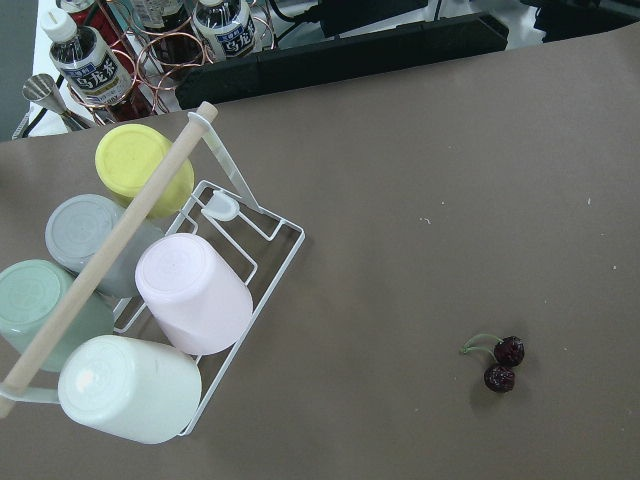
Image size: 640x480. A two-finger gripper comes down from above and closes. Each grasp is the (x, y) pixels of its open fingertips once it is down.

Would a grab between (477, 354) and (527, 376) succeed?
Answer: Yes

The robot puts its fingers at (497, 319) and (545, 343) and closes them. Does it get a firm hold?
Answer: No

